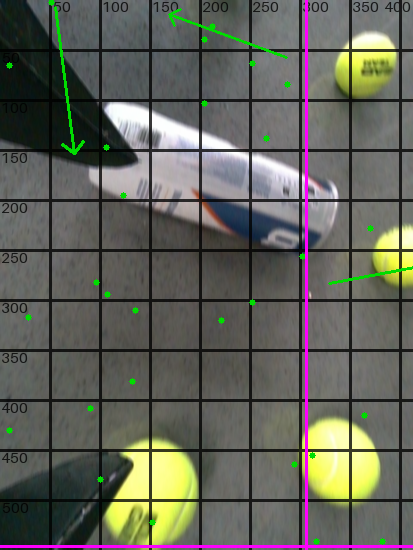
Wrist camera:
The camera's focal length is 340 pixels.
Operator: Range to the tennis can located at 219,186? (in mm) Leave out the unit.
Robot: 278
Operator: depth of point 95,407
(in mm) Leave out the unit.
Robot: 273
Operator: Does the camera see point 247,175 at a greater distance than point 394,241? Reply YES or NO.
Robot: NO.
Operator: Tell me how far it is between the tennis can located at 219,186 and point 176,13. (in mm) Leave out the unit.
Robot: 247
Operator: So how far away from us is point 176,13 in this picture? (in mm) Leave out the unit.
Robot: 380
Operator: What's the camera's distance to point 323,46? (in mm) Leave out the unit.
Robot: 455
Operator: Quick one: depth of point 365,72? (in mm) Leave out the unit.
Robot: 404
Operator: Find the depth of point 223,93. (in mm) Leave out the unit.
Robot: 380
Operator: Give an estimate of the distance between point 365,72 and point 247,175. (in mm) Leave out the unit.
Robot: 254
